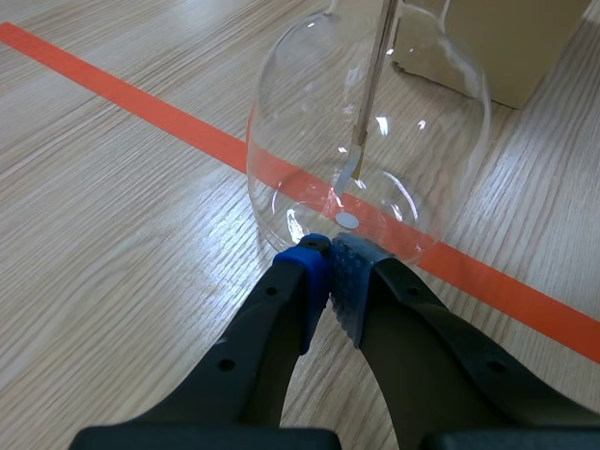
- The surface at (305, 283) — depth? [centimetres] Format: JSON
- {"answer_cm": 10.3}
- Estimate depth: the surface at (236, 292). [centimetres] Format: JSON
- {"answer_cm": 16.8}
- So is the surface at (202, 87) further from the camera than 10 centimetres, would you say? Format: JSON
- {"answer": true}
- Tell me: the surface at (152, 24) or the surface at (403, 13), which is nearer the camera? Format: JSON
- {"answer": "surface at (403, 13)"}
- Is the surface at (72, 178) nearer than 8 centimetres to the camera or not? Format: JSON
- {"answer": false}
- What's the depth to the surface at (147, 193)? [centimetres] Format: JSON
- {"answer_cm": 20.0}
